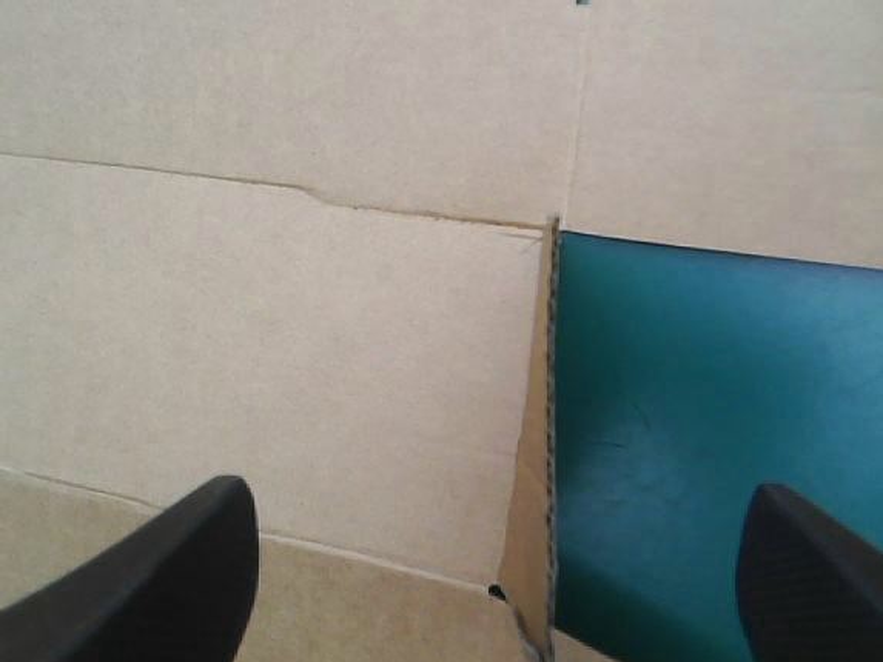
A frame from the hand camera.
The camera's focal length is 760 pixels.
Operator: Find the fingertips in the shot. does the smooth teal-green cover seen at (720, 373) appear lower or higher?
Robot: higher
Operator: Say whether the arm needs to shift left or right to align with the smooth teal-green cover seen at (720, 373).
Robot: right
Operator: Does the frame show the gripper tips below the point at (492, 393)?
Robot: yes
